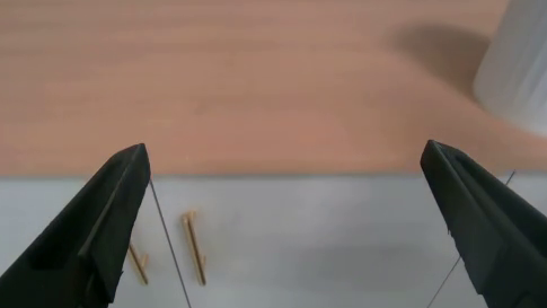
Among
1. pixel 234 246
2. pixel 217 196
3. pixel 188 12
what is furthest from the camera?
pixel 188 12

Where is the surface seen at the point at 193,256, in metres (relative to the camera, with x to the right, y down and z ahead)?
(-0.102, 0.130, 0.456)

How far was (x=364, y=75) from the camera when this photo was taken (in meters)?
0.51

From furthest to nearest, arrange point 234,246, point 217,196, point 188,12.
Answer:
point 188,12 → point 234,246 → point 217,196

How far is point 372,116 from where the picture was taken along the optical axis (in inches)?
17.00

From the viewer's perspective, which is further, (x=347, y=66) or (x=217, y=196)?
(x=347, y=66)

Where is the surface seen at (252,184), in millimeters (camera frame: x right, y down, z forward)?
(-23, 33, 387)

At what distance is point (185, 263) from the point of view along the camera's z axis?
51.2cm

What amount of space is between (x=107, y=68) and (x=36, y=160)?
19.0cm

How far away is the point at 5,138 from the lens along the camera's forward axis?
39.2 cm

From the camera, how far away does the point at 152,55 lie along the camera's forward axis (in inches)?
21.21

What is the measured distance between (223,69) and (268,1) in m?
0.28

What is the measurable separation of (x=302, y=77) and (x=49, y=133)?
12.40 inches

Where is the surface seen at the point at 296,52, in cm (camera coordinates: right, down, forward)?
(3.3, -15.0, 55.2)

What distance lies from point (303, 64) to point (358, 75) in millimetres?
76

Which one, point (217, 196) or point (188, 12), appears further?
point (188, 12)

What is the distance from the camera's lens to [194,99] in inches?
17.77

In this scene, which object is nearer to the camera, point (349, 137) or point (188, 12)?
point (349, 137)

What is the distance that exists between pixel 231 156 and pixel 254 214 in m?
0.09

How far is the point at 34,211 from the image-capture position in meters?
0.40

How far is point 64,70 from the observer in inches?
19.86

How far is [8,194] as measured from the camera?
37.3 centimetres

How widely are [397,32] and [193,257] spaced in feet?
1.58
